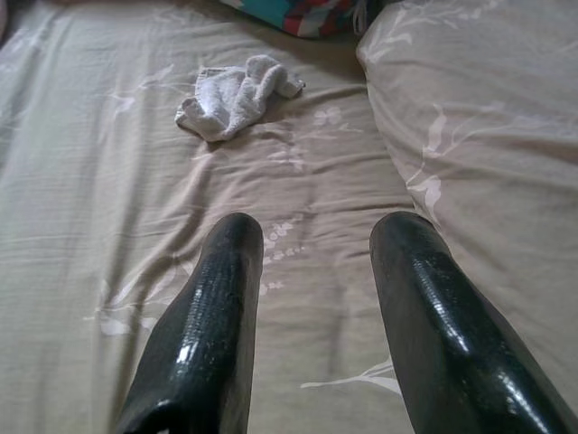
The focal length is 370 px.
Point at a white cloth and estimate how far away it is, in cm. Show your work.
Position in the image: (228, 103)
Opposite edges: (181, 126), (277, 62)
Apparent size = sqrt((277 - 181)^2 + (126 - 62)^2) = 115 px
True size ≈ 17.9 cm
Distance from the camera = focal length * true size / apparent size = 370 * 17.9 / 115 = 57.6 cm
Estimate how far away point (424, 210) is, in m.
0.393
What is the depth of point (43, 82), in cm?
64.6
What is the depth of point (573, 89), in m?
0.354
